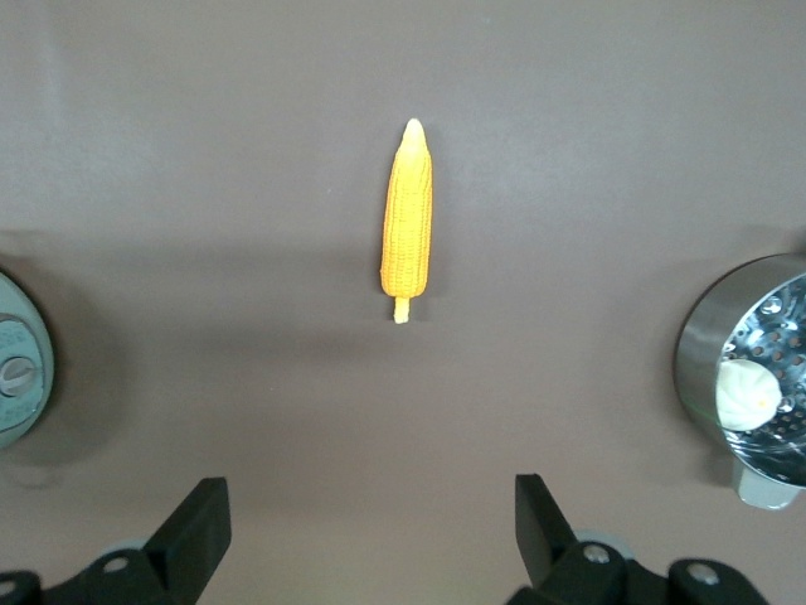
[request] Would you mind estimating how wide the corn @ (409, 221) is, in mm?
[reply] Roughly 49 mm
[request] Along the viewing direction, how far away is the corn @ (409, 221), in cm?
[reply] Roughly 49.0 cm
